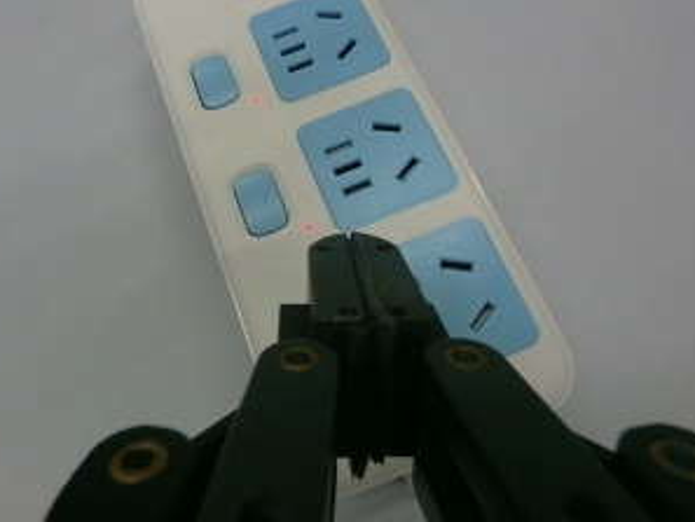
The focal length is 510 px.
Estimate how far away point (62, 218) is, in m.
0.175
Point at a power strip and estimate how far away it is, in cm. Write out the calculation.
Location: (324, 155)
Edges: (220, 264), (451, 136)
Apparent size = sqrt((451 - 220)^2 + (264 - 136)^2) = 264 px
Real size: about 7.1 cm
Depth = focal length * real size / apparent size = 510 * 7.1 / 264 = 13.7 cm
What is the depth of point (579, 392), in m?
0.142
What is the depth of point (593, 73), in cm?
17.3
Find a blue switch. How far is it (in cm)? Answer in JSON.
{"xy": [214, 80], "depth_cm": 15.0}
